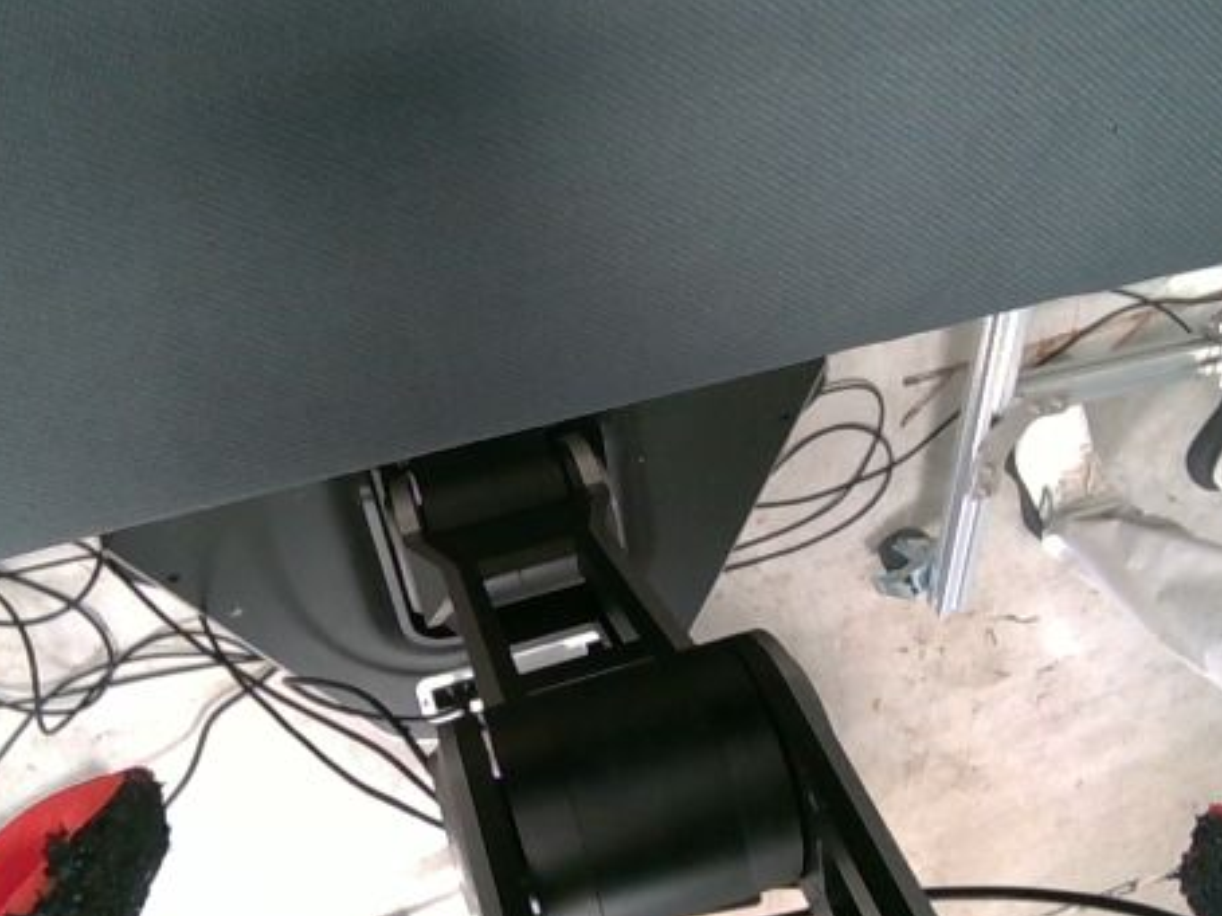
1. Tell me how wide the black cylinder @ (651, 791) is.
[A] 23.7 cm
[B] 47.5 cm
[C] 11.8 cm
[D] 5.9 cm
[C] 11.8 cm
